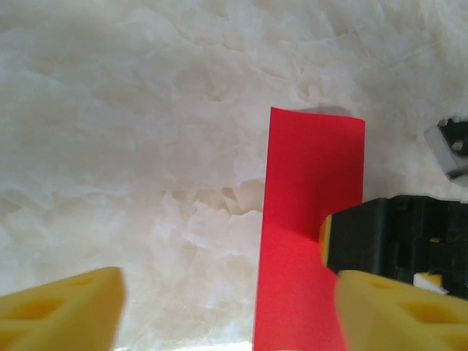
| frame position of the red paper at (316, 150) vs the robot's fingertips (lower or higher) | Higher |
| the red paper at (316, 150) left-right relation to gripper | Right |
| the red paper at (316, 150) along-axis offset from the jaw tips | 168 mm |
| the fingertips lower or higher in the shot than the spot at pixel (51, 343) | Higher |
